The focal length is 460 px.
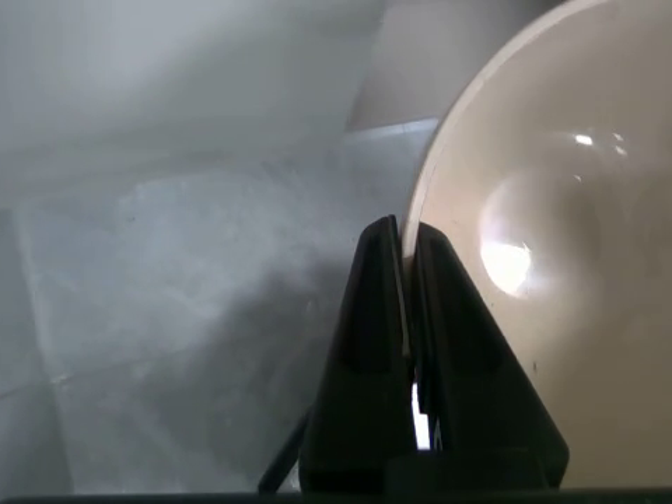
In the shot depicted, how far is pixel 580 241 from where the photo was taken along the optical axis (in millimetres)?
158

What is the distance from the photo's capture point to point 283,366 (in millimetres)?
665

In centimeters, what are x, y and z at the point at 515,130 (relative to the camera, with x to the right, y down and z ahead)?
(5.7, -3.9, 14.0)

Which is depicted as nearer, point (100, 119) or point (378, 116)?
point (100, 119)

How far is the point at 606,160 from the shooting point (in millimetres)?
149

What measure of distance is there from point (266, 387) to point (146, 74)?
0.483 m

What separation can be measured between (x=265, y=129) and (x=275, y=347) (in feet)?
1.100

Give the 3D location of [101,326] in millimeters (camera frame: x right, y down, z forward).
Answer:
(-318, 102, 640)

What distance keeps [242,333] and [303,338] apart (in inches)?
3.37

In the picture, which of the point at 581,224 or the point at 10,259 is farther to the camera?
the point at 10,259

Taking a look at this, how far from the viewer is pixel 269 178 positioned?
669 mm

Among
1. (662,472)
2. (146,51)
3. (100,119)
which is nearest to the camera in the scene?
(662,472)

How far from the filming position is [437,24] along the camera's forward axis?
1.871 ft

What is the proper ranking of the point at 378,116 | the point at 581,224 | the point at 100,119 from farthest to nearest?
1. the point at 378,116
2. the point at 100,119
3. the point at 581,224

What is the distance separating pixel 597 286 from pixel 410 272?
101mm

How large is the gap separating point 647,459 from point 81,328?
672 millimetres

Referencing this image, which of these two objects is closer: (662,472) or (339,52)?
(662,472)

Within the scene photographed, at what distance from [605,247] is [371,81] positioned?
46.8 centimetres

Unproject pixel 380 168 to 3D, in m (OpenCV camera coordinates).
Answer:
(0.068, -0.126, 0.685)

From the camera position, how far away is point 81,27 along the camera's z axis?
0.228 meters

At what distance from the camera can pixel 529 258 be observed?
0.159 m

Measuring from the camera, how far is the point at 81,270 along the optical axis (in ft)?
2.101

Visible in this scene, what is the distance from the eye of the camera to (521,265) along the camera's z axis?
0.159m
